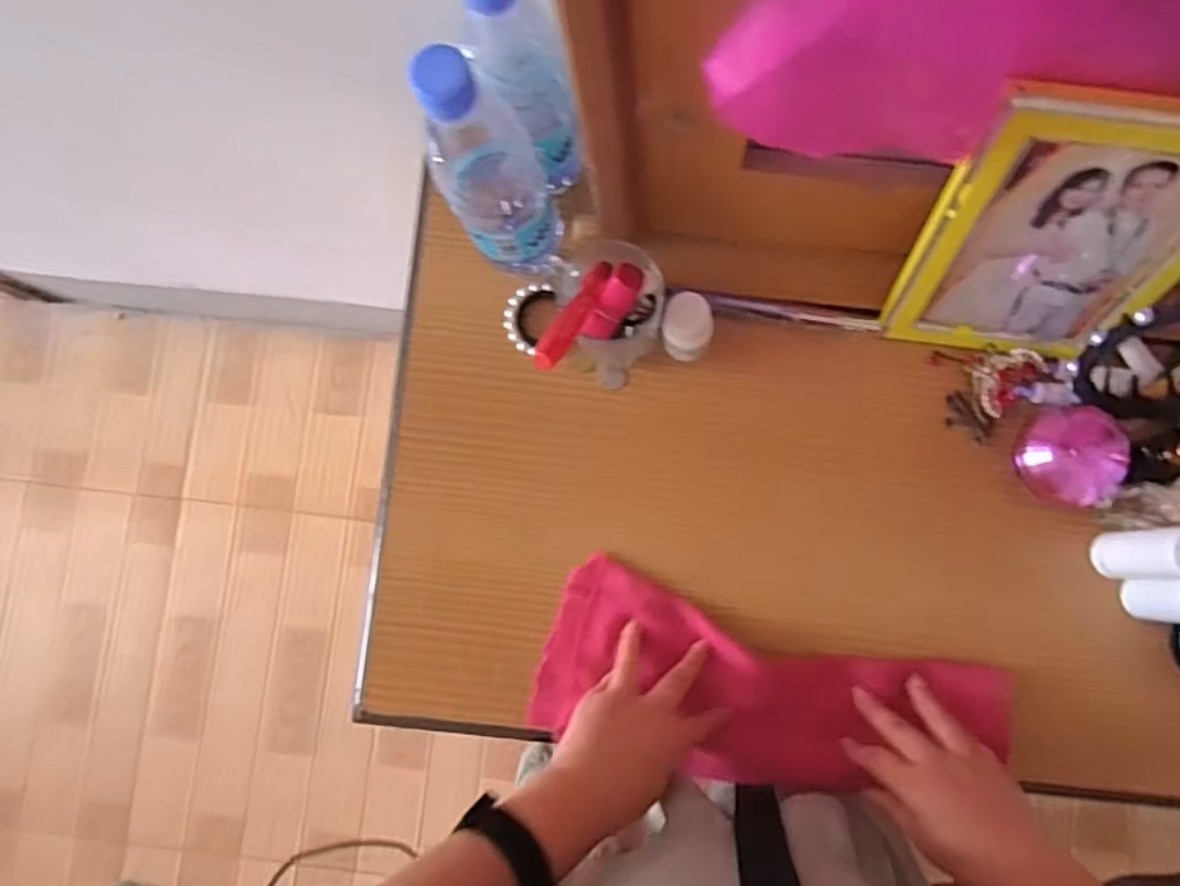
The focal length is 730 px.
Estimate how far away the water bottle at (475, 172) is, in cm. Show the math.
Opposite edges: (425, 45), (540, 273)
Physical size: about 16.3 cm
Apparent size = sqrt((540 - 425)^2 + (273 - 45)^2) = 255 px
Distance = focal length * physical size / apparent size = 730 * 16.3 / 255 = 46.7 cm
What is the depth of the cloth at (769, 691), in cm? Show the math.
Opposite edges: (552, 621), (1007, 755)
Physical size: about 35.4 cm
Apparent size = sqrt((1007 - 552)^2 + (755 - 621)^2) = 474 px
Distance = focal length * physical size / apparent size = 730 * 35.4 / 474 = 54.5 cm
